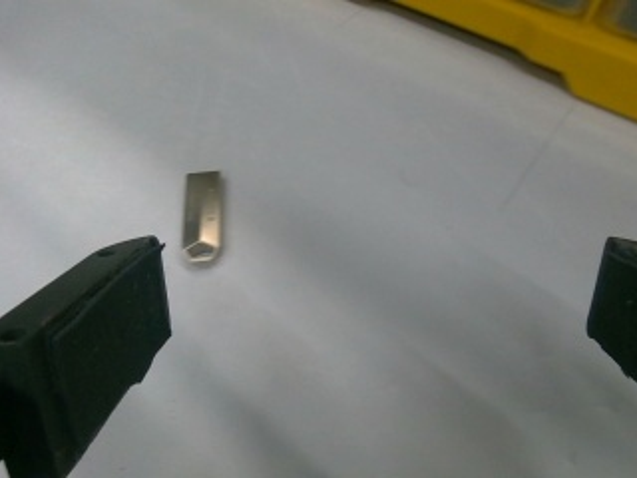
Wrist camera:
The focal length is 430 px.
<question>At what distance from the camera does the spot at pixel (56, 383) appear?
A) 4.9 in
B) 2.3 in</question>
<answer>B)</answer>
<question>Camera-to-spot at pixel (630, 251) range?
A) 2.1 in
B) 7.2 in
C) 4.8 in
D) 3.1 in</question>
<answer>D)</answer>
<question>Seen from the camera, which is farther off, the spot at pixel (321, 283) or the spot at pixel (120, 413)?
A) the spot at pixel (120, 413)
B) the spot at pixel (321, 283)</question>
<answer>B)</answer>
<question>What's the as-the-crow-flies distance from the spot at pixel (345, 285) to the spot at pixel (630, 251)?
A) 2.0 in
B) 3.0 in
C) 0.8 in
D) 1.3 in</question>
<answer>B)</answer>
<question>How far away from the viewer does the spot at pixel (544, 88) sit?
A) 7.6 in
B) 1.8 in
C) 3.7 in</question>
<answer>A)</answer>
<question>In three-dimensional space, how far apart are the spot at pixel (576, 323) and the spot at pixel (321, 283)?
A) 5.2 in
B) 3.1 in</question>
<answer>B)</answer>
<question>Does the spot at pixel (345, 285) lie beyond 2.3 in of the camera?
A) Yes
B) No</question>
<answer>A)</answer>
